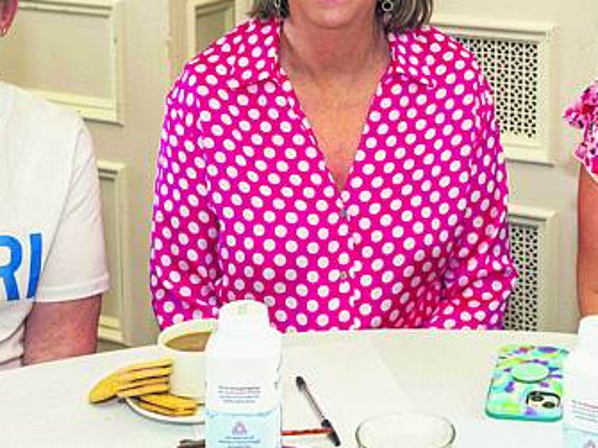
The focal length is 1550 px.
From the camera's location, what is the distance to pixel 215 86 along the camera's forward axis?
7.46 ft

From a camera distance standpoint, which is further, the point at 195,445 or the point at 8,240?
the point at 8,240

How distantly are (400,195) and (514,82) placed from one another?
95 centimetres

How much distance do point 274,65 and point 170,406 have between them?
81 centimetres

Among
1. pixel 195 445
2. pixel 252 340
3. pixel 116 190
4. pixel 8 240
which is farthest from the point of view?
pixel 116 190

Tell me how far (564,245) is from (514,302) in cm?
18

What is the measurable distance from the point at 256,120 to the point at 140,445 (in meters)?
0.80

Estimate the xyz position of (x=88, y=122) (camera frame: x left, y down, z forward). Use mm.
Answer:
(473, -229, 3503)

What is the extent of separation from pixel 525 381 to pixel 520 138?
157cm

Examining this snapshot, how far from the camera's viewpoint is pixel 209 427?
4.26 ft

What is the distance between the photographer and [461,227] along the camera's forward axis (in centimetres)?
232

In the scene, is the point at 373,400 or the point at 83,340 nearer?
the point at 373,400

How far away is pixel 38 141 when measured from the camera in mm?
2151

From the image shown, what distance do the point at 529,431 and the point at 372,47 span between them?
90cm

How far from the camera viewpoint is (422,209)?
226 centimetres

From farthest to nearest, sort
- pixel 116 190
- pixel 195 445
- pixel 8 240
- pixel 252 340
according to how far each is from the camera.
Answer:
1. pixel 116 190
2. pixel 8 240
3. pixel 195 445
4. pixel 252 340

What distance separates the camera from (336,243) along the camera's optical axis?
2244mm

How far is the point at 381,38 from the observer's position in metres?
2.36

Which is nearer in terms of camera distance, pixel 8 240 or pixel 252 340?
pixel 252 340

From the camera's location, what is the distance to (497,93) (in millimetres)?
3154

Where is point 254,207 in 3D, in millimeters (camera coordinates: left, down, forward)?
(65, -23, 2250)

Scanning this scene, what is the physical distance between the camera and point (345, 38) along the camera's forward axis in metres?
2.28

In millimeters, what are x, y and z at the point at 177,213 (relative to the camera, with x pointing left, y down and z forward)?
(180, -16, 2306)
